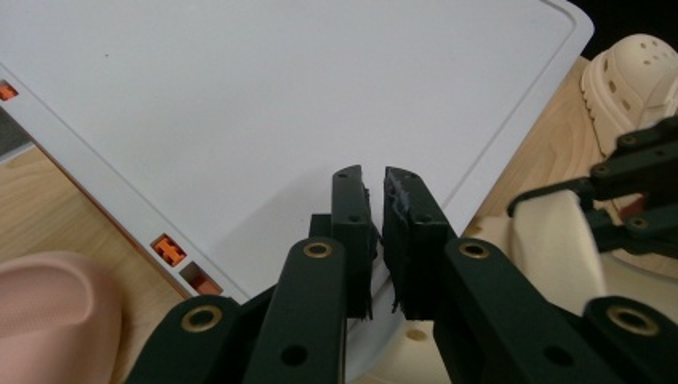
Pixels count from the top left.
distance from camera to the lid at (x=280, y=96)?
134 mm.
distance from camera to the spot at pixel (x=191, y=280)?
94 mm.
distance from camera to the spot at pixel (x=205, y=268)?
94 mm.
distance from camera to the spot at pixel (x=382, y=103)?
139 mm.
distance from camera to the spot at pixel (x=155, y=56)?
135 mm.
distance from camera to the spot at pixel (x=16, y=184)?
276 mm.
